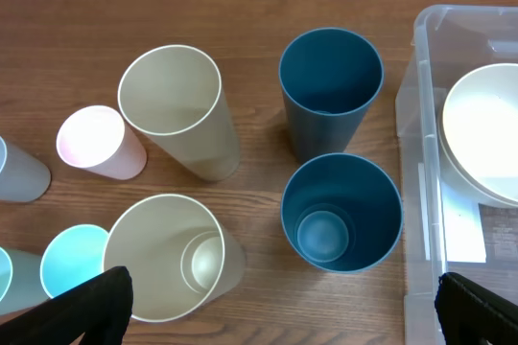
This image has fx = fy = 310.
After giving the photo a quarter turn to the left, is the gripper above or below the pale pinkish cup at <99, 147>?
Above.

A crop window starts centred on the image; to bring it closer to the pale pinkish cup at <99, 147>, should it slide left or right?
Left.

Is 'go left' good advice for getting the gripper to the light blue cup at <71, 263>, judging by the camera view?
Yes.

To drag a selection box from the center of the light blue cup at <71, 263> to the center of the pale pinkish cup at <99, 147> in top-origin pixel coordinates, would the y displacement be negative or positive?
Negative.

